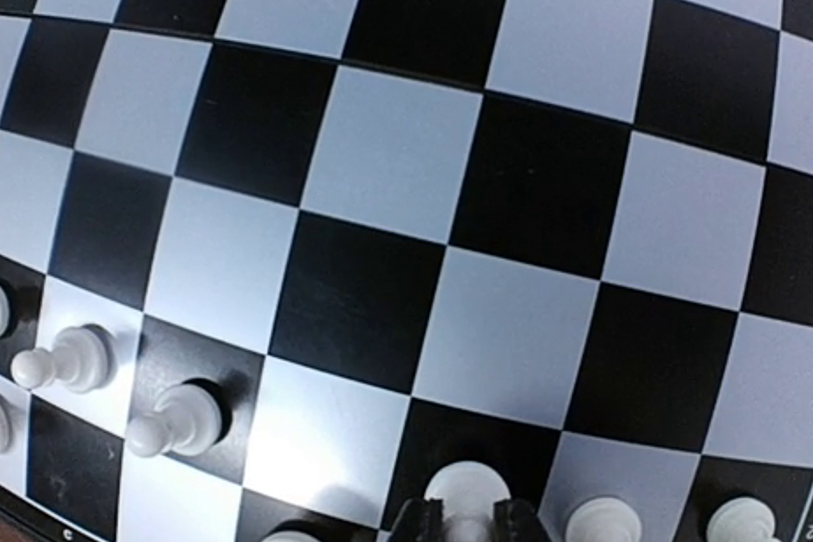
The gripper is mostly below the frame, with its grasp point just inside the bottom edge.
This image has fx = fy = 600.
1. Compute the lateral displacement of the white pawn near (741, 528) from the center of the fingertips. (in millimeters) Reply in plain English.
The lateral offset of the white pawn near (741, 528) from the gripper fingertips is 59 millimeters to the right.
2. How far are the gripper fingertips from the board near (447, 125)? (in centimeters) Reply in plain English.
The Euclidean distance from the gripper fingertips to the board near (447, 125) is 7.7 centimeters.
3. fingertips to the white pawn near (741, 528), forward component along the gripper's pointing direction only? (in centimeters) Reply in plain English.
Along where the gripper points, the separation between its tips and the white pawn near (741, 528) is 0.7 centimeters.
